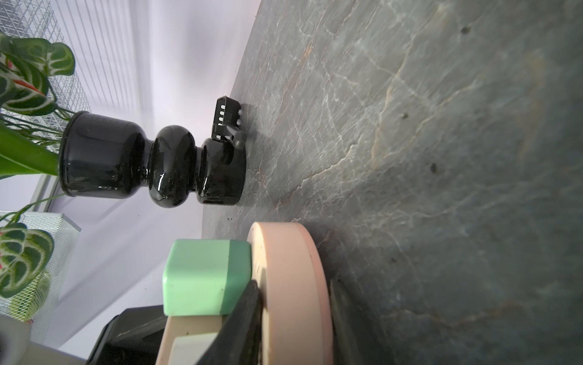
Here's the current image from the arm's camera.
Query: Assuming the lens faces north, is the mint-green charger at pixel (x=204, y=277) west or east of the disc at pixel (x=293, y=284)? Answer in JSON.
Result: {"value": "west"}
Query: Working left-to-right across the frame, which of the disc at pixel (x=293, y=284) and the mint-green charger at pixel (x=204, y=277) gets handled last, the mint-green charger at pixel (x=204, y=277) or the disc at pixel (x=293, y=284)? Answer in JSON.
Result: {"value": "the disc"}
